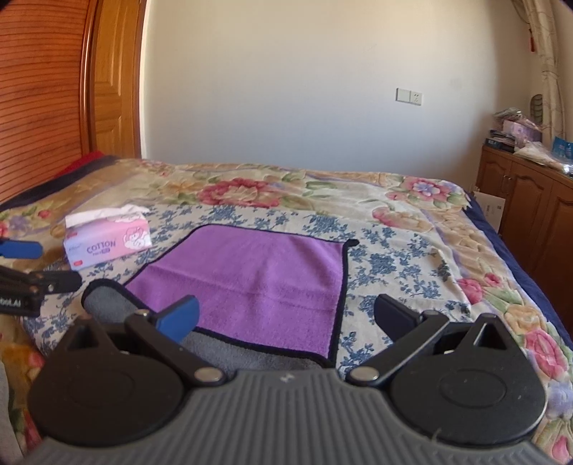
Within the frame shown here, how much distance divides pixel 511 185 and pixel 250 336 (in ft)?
4.972

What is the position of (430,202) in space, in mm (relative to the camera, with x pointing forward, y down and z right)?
(760, -103, 456)

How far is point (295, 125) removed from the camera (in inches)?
61.93

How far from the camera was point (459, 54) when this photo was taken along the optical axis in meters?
1.124

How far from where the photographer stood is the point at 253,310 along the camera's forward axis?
290 millimetres

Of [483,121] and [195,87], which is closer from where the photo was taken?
[483,121]

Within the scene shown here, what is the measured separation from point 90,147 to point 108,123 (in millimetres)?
790

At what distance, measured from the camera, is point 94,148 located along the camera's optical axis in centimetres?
83.5

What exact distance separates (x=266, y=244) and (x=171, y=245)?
167 mm

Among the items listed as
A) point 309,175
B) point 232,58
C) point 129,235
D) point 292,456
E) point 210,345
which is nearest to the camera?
point 292,456

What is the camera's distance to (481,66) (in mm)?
1109

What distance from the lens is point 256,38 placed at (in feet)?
4.425

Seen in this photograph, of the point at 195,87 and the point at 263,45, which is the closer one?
the point at 263,45

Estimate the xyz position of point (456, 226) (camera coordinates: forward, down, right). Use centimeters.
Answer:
(61.0, -2.1, 45.1)

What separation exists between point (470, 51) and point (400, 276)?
175.1cm

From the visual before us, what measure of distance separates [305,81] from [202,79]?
706 mm

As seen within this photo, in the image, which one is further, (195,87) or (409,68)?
(195,87)

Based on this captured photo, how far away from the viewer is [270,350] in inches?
8.92

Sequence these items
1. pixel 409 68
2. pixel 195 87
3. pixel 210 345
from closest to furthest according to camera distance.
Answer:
pixel 210 345, pixel 409 68, pixel 195 87

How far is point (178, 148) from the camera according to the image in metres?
1.778

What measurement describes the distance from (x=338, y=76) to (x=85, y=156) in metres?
1.421

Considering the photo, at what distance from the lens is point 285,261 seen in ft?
1.298

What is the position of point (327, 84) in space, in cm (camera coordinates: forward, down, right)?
(142.3, -92.0, 24.1)
